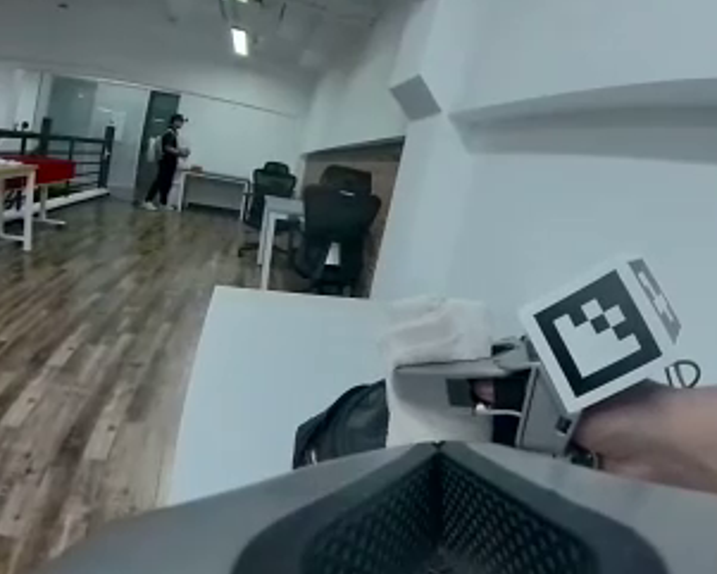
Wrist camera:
1. Can you tell how far the bag at (x=341, y=427) is from the camera? (Unit: meters)
0.40 m
2. Could you estimate how far pixel (x=148, y=82) is from the camera? (Unit: meters)
4.86 m
3. how far away is the bag at (x=341, y=427) from pixel (x=136, y=98)
(Unit: meters)
6.41 m
4. how much farther is pixel (x=384, y=272) compared to pixel (x=494, y=379)
(Unit: meters)
1.78 m
5. Depth of pixel (x=222, y=58) from the viewer? (Unit: meters)
5.00 m
6. Camera-to-pixel (x=136, y=98) range? (Unit: meters)
4.91 m
7. camera to pixel (x=384, y=58) distance pls
(Unit: meters)
2.79 m
8. Can you estimate how far pixel (x=229, y=151) is from pixel (x=384, y=272)? (Unit: meters)
4.55 m
